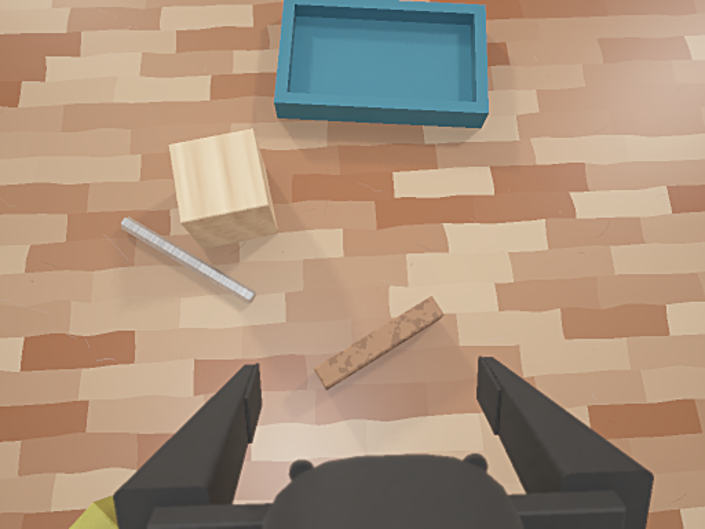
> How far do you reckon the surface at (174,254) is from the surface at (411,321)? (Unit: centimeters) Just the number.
10.7
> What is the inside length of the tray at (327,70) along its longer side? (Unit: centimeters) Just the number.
8.9
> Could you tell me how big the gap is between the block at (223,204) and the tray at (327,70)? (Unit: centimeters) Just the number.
2.6
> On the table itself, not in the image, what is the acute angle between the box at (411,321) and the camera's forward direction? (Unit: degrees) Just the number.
54
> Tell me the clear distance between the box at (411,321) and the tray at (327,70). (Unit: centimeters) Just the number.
8.8
